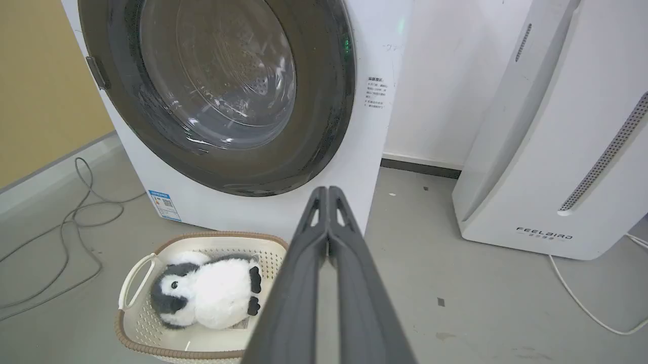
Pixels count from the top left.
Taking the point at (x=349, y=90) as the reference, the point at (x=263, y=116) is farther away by 5.7 inches.
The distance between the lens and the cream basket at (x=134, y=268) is 17.7 inches.
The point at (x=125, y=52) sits 16.8 inches from the camera.
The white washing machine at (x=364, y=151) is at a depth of 17.5 inches.
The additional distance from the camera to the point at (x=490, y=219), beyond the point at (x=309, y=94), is 11.2 inches.
